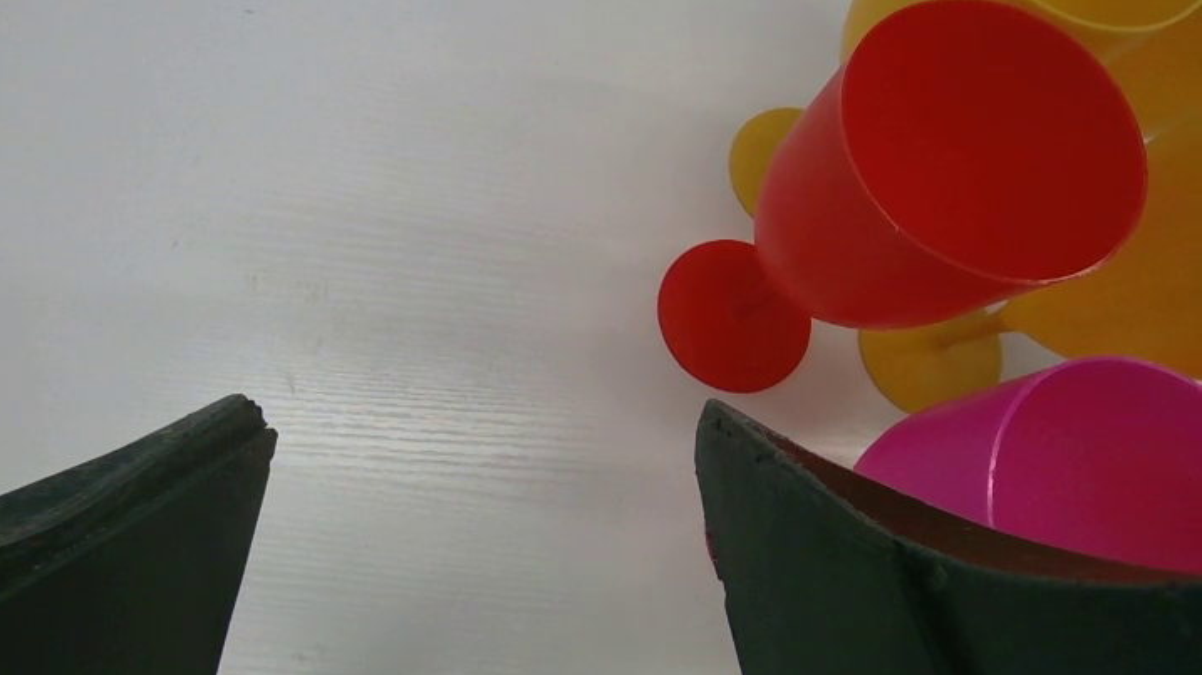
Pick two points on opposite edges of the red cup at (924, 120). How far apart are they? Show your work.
Physical size ~ 8.1 cm
Edges: (889, 16), (987, 305)
Apparent size = sqrt((987 - 889)**2 + (305 - 16)**2) = 305 px
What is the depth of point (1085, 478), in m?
0.21
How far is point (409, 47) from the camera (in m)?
0.36
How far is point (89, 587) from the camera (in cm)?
8.7
